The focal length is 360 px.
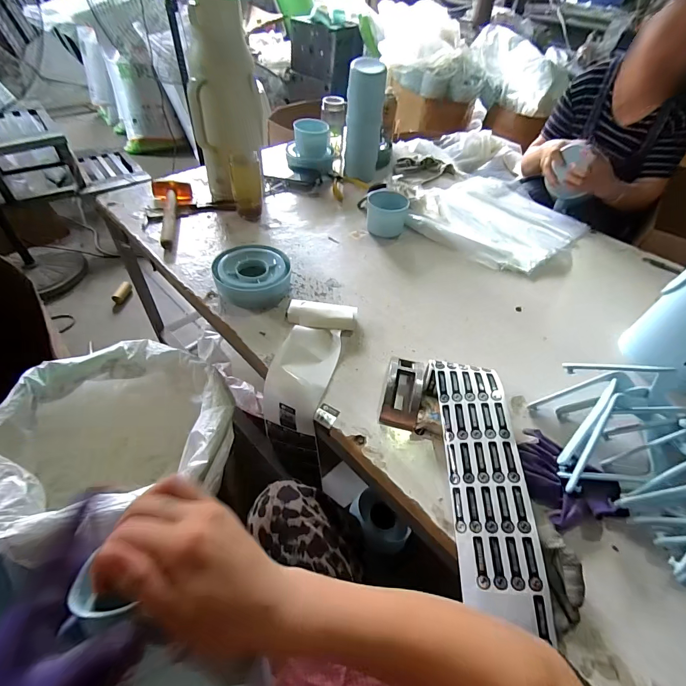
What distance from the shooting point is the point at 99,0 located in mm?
1880

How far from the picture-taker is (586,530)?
478mm

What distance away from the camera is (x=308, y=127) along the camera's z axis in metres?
1.060

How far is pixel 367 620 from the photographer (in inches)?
10.36

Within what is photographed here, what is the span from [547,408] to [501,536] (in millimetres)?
245

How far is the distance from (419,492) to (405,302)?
393 millimetres

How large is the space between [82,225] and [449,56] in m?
2.112

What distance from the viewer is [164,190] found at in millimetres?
915

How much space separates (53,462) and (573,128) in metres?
1.588

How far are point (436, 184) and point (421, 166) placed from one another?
10.4 cm

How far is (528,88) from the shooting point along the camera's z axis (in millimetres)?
1883

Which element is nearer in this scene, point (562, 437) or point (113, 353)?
point (562, 437)

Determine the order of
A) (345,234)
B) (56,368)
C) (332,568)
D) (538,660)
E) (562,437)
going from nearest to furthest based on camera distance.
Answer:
(538,660) → (332,568) → (562,437) → (56,368) → (345,234)

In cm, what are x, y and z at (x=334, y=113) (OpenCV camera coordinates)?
(-2.8, -72.0, 113.2)

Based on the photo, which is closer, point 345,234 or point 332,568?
point 332,568

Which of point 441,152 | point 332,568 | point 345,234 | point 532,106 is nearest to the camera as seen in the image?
point 332,568

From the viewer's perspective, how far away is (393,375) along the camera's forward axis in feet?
1.928

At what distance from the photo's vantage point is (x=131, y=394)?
0.737 metres

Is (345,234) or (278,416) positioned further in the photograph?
(345,234)

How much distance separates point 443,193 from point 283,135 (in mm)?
958

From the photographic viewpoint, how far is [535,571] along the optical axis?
41.9cm

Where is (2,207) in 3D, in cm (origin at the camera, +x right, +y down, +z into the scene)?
(-138.1, -54.9, 146.3)

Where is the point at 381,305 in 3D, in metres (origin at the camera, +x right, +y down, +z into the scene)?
(0.081, -0.079, 0.751)
